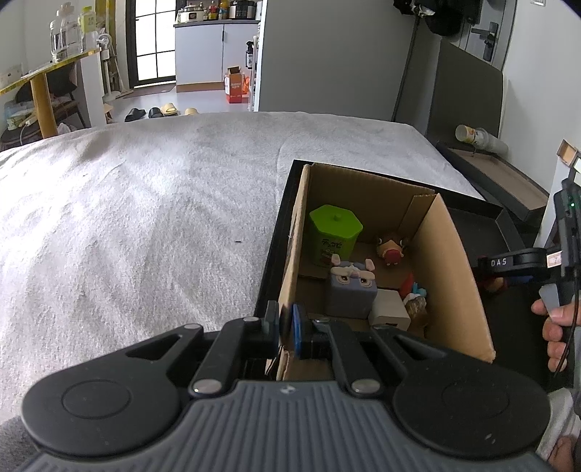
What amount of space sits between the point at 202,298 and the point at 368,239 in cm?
19.5

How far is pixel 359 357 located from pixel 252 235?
250mm

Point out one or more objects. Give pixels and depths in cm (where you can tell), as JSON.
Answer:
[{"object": "grey-white cover", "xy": [145, 218], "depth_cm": 32.0}, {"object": "white block", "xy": [389, 310]}, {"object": "green hexagonal container", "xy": [336, 232]}, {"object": "cardboard box", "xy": [454, 276]}]

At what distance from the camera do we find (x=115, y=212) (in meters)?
0.323

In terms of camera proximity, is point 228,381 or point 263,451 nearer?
point 263,451

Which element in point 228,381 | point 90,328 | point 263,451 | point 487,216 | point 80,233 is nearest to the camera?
point 263,451

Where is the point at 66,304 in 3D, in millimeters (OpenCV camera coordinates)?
(-214, 56, 212)

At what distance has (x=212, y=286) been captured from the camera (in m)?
0.253

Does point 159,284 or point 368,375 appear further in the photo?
point 159,284

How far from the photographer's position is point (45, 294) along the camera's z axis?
21.5cm

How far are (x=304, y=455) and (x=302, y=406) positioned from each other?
1.3cm

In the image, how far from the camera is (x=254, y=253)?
29.2 cm

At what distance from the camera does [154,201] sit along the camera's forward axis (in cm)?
34.7

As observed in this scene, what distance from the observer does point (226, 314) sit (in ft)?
0.759

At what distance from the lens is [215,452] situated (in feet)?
0.132

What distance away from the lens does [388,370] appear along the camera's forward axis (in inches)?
2.89

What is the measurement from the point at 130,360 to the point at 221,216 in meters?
0.281

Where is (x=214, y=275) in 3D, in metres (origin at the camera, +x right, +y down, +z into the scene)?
(-0.064, 0.026, 0.264)
